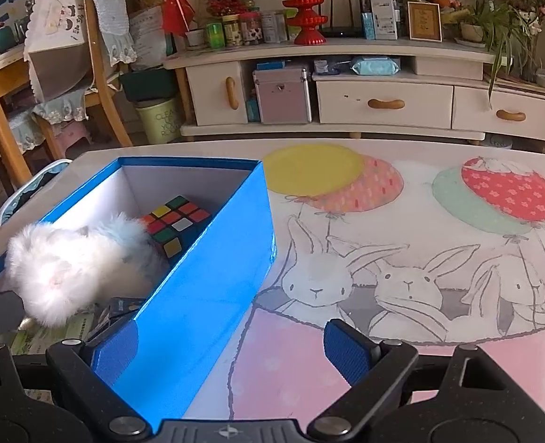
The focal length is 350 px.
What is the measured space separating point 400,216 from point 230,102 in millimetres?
1212

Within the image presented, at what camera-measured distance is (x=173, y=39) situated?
152.3cm

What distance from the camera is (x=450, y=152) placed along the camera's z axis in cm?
43.7

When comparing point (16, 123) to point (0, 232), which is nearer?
point (0, 232)

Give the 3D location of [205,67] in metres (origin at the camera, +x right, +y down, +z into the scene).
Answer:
(-0.265, -0.644, 1.341)

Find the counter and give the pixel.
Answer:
(413, 242)

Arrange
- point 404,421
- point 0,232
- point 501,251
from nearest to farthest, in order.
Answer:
1. point 404,421
2. point 501,251
3. point 0,232

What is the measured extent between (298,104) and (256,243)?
3.819 feet

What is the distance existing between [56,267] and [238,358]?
140mm

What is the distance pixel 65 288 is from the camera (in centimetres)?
19.2

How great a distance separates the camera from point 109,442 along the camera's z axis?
0.048 metres

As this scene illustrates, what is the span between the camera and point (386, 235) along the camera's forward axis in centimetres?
32.3

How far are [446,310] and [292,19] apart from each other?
4.116ft

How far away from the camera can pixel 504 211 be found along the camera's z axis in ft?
1.077

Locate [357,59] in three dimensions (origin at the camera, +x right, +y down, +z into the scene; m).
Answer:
(0.335, -0.616, 1.216)

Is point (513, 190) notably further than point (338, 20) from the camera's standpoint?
No

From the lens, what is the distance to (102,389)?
61mm

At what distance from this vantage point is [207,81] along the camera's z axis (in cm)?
138.2
